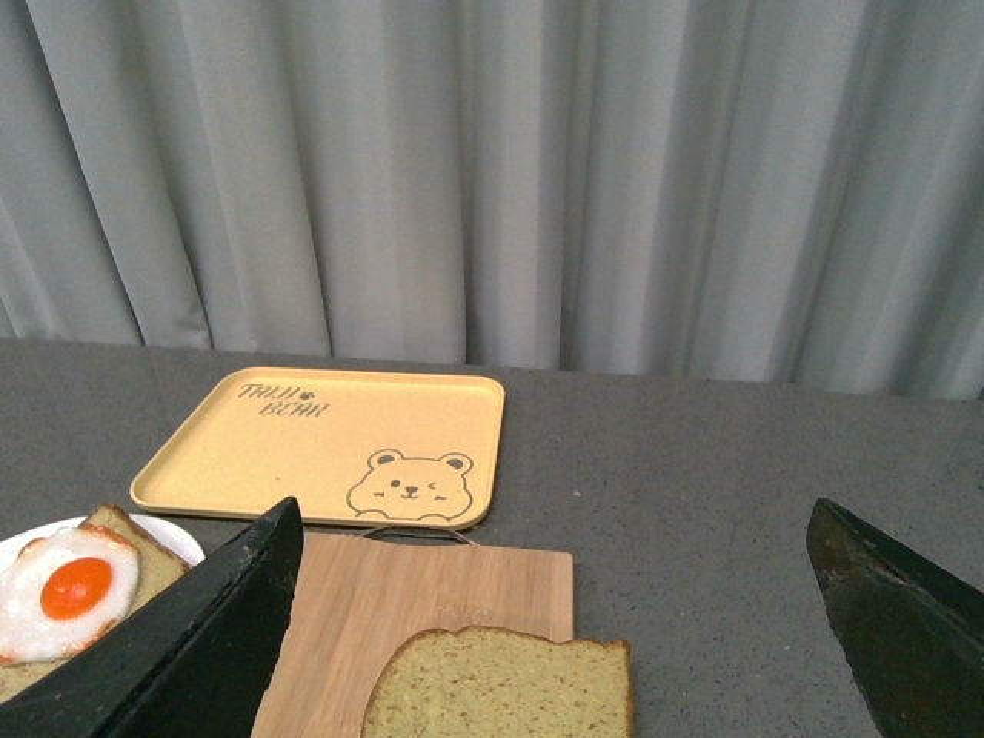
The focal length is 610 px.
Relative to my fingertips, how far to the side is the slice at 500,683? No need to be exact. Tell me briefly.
4 mm to the left or so.
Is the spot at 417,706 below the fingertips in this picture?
Yes.
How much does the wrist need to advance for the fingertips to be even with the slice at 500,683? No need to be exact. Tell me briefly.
The slice at 500,683: 139 mm.
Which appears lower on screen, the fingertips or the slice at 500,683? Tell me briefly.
In the image, the slice at 500,683 appears lower than the fingertips.
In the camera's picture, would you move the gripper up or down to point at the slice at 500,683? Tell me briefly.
Needs to go down.
